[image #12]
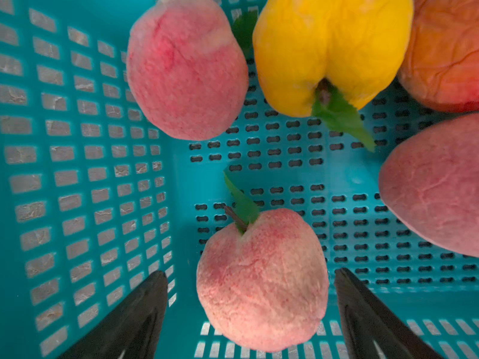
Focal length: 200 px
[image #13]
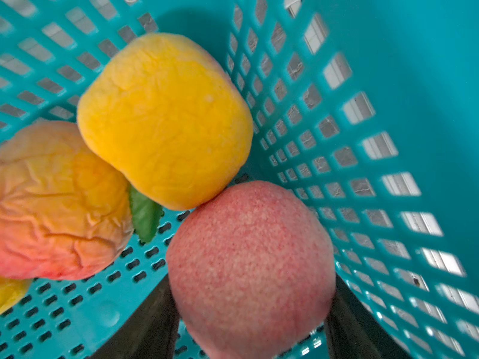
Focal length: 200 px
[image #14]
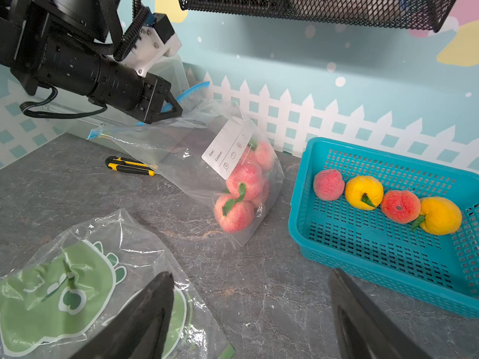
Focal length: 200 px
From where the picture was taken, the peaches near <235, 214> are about thirty-eight centimetres away.
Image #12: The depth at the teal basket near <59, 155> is nine centimetres.
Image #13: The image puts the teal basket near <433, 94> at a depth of four centimetres.
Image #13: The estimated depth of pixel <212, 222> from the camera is eight centimetres.
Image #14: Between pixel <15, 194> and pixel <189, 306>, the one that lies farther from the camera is pixel <15, 194>.
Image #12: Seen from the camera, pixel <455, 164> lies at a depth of nine centimetres.
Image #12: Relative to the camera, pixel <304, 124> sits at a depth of fifteen centimetres.
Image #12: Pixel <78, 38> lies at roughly ten centimetres from the camera.
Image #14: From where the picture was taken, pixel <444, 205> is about thirty-eight centimetres away.
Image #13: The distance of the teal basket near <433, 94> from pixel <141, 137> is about eight centimetres.
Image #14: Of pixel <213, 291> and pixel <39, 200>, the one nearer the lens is pixel <213, 291>.
